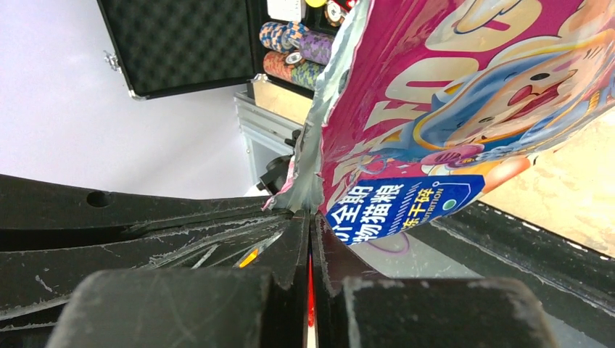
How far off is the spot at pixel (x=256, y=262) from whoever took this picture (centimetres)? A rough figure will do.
8

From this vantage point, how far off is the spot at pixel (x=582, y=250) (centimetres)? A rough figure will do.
34

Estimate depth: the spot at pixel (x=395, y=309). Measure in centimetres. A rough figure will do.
3

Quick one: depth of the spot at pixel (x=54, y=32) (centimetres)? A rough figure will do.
45

